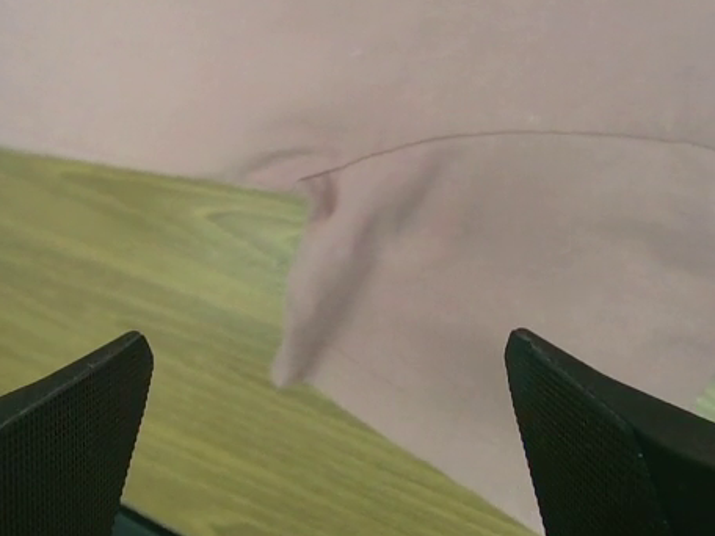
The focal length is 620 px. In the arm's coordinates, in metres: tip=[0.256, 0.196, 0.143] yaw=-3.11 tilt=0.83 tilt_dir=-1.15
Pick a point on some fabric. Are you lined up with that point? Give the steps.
Fabric: pixel (552, 107)
Where the gripper would land if it went straight down: (449, 274)
Offset right in the image: about 0.041 m
Offset up in the image: about 0.068 m
Image right, in the arm's axes = (cos(yaw), sin(yaw)) = (cos(-3.11), sin(-3.11)) = (-1.000, -0.032)
Image up, in the arm's axes = (-sin(yaw), cos(yaw)) = (0.032, -1.000)
Move = offset right * image right + offset up * image up = 0.041 * (-1.000, -0.032) + 0.068 * (0.032, -1.000) = (-0.039, -0.069) m
Target = tip + move = (0.256, 0.196) + (-0.039, -0.069) = (0.217, 0.127) m
Distance to move = sqrt((-0.039)^2 + (-0.069)^2) = 0.079 m
Lined up (within 0.02 m)? 0.079 >= 0.02, so no
